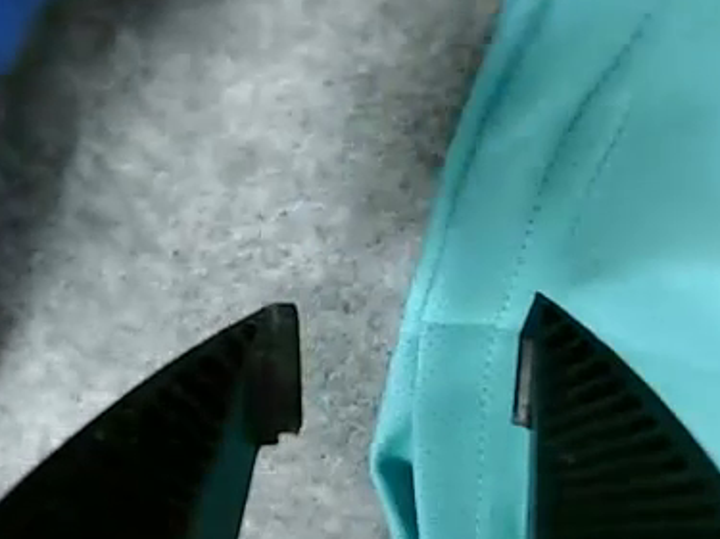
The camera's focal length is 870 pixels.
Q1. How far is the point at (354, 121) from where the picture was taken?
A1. ~12.5 centimeters

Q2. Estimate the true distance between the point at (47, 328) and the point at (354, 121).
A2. ~6.6 centimeters

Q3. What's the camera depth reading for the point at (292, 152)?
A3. ~12.8 centimeters

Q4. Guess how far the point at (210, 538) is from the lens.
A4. ~9.7 centimeters

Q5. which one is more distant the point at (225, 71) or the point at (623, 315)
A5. The point at (623, 315)

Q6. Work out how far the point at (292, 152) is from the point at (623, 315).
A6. ~5.9 centimeters

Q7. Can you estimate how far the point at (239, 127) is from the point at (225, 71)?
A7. ~0.9 centimeters

